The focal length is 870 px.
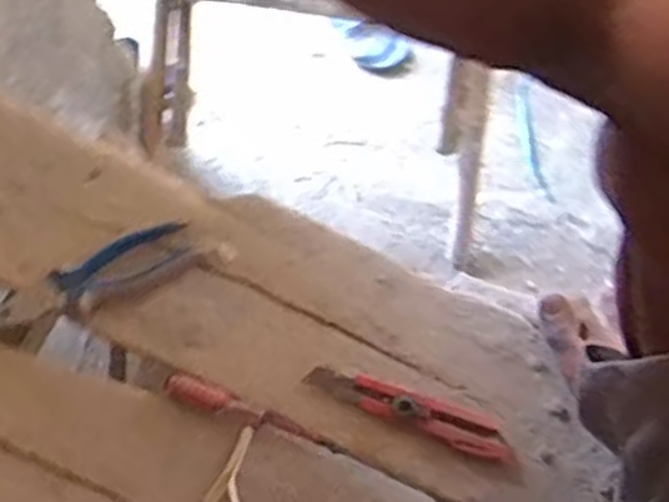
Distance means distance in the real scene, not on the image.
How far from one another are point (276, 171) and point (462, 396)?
1.34 m

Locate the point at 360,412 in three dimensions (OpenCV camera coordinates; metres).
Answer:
(0.022, 0.136, 0.732)

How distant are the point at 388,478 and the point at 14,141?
457 mm

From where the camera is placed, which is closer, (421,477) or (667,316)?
(667,316)

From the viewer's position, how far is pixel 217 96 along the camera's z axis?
2.01 meters

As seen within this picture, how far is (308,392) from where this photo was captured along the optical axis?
2.415ft

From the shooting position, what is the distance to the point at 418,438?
726 mm

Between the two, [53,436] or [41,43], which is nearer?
[53,436]

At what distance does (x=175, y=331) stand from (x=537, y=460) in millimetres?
327

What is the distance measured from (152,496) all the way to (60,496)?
0.254 ft

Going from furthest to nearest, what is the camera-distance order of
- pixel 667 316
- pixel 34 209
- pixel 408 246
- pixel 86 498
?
1. pixel 408 246
2. pixel 34 209
3. pixel 86 498
4. pixel 667 316

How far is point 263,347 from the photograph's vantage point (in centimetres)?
75.8

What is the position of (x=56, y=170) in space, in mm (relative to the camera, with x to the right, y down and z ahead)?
(-258, -75, 807)

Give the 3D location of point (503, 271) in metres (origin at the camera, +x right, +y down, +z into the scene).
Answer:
(0.374, 0.047, 1.954)

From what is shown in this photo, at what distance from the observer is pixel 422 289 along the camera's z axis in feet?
2.50

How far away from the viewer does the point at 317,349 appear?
2.488 ft

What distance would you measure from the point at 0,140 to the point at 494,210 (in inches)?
53.04

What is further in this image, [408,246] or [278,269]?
[408,246]

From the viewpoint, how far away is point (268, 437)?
72.5 centimetres

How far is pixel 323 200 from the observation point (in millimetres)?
2019

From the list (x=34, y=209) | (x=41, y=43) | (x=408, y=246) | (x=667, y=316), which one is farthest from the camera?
(x=408, y=246)

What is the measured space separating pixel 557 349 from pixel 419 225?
1.25 meters

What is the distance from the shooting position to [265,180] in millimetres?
2029
